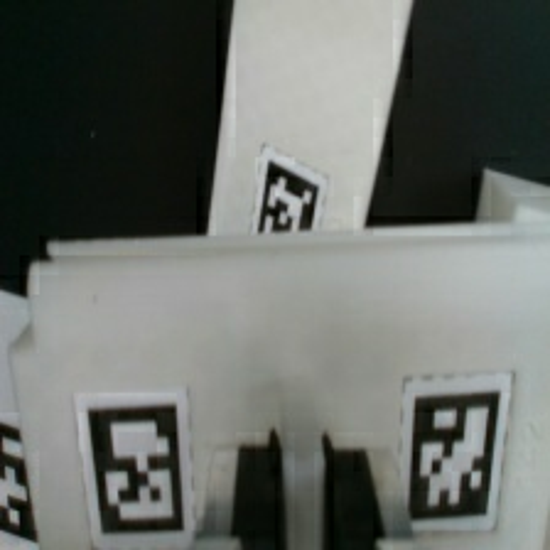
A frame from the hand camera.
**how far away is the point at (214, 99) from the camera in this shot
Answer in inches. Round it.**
7 in.

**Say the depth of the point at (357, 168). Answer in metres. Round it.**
0.14 m.

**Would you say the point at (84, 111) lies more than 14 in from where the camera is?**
No.

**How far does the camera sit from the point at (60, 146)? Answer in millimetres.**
186 mm.

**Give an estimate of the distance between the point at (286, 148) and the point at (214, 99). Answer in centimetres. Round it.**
5 cm.

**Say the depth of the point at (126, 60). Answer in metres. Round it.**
0.18 m.

